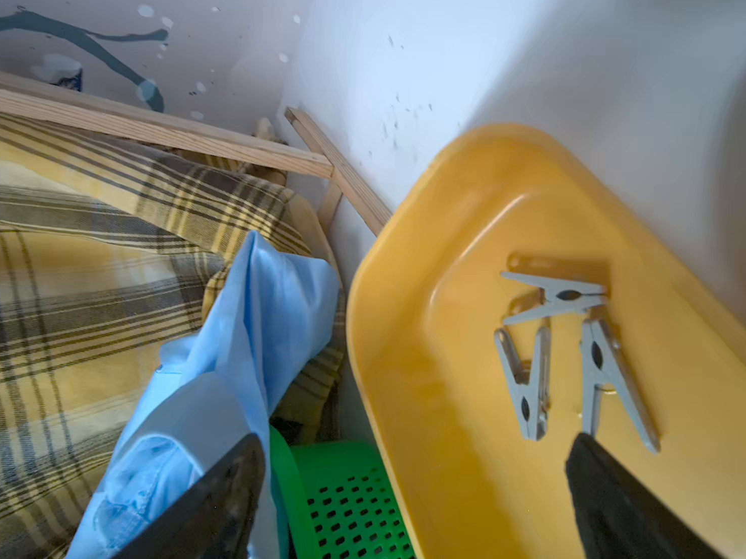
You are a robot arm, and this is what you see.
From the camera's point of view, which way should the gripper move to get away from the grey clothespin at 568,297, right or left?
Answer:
left
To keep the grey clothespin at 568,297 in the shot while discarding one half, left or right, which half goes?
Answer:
left
